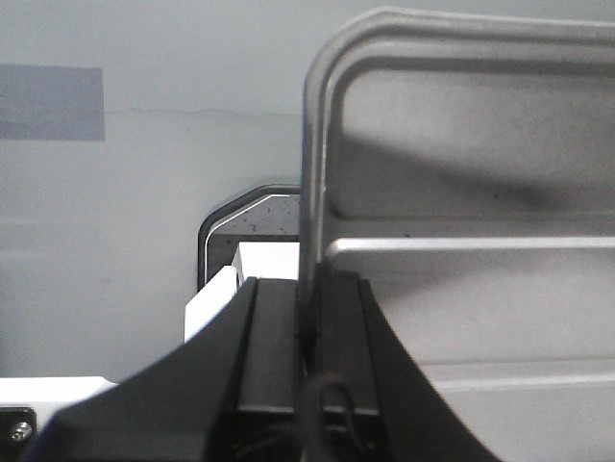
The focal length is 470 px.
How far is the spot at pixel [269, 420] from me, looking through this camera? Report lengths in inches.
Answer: 3.3 in
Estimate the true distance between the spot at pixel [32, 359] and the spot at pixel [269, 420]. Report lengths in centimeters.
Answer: 126.3 cm
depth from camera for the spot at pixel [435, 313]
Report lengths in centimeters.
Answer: 15.8 cm
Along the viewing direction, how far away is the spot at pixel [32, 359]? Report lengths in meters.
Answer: 1.135 m
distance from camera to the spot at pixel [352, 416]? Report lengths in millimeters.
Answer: 76 mm
